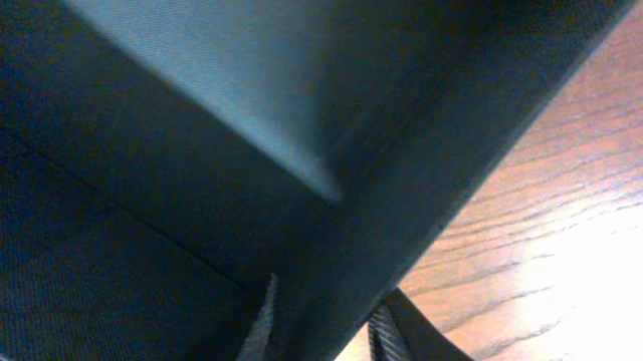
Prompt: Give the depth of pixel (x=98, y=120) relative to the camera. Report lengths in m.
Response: Its depth is about 0.133 meters.

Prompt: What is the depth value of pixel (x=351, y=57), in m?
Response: The depth is 0.132 meters.

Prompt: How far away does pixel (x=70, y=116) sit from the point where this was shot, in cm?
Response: Estimated at 13.2 centimeters.

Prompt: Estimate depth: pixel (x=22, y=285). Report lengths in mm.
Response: I'd estimate 95 millimeters.

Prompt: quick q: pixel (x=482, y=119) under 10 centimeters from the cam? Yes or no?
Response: yes

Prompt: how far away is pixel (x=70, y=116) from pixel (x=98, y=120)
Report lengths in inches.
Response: The distance is about 0.4 inches.

